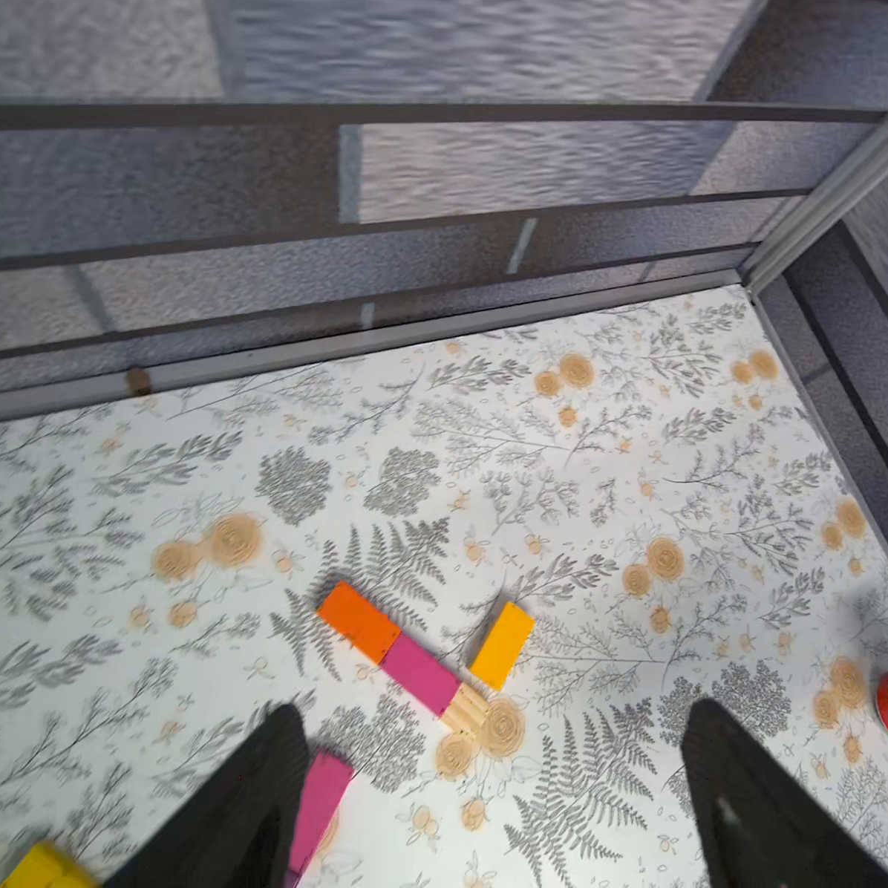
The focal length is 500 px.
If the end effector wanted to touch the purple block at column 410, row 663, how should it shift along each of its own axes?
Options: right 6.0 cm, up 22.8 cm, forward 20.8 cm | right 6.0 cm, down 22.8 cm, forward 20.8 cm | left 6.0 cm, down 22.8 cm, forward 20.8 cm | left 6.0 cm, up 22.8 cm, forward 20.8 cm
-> left 6.0 cm, down 22.8 cm, forward 20.8 cm
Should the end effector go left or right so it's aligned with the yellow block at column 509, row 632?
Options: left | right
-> right
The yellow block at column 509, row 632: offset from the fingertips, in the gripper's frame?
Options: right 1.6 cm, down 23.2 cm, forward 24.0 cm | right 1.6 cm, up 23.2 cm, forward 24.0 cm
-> right 1.6 cm, down 23.2 cm, forward 24.0 cm
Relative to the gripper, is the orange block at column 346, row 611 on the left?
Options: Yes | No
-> Yes
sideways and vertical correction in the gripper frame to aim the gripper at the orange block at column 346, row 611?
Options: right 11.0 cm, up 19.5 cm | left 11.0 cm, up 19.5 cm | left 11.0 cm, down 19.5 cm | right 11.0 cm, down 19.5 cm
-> left 11.0 cm, down 19.5 cm
